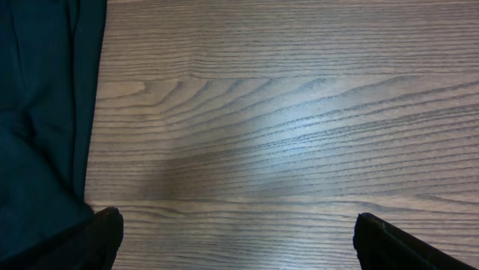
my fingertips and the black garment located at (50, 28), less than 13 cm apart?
Nope.
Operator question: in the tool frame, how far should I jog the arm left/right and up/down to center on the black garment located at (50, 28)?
19.4 cm left and 6.2 cm up.
